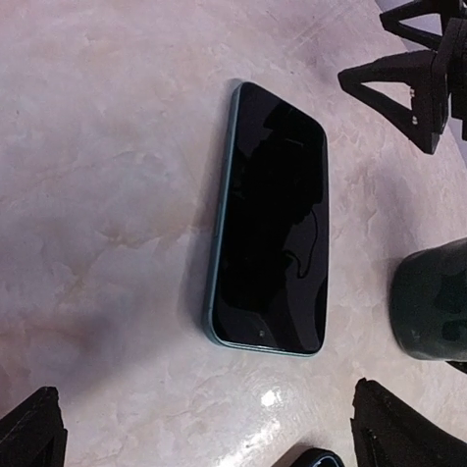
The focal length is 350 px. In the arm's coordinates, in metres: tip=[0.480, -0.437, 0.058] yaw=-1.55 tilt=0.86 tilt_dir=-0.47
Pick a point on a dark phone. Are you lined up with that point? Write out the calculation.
Dark phone: at (266, 299)
Where the gripper would land if lowered straight down: (154, 387)
Offset right in the picture ≈ 0.051 m
Offset up in the picture ≈ 0.037 m
Picture right, in the arm's axes = (cos(yaw), sin(yaw)) = (cos(-1.55), sin(-1.55)) = (0.021, -1.000)
Picture up, in the arm's axes = (-sin(yaw), cos(yaw)) = (1.000, 0.021)
Move = offset right × picture right + offset up × picture up = 0.051 × (0.021, -1.000) + 0.037 × (1.000, 0.021) = (0.038, -0.050) m
Target = tip + move = (0.480, -0.437) + (0.038, -0.050) = (0.518, -0.487) m
Length of the move = √(0.038² + (-0.050)²) = 0.063 m
Lined up (within 0.02 m)? 0.063 ≥ 0.02, so no
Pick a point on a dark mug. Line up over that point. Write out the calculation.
Dark mug: at (453, 289)
Where the gripper would land if lowered straight down: (154, 387)
Offset right in the picture ≈ 0.169 m
Offset up in the picture ≈ 0.034 m
Picture right, in the arm's axes = (cos(yaw), sin(yaw)) = (cos(-1.55), sin(-1.55)) = (0.021, -1.000)
Picture up, in the arm's axes = (-sin(yaw), cos(yaw)) = (1.000, 0.021)
Move = offset right × picture right + offset up × picture up = 0.169 × (0.021, -1.000) + 0.034 × (1.000, 0.021) = (0.038, -0.168) m
Target = tip + move = (0.480, -0.437) + (0.038, -0.168) = (0.518, -0.605) m
Length of the move = √(0.038² + (-0.168)²) = 0.172 m
Lined up already (within 0.02 m)? 0.172 ≥ 0.02, so no
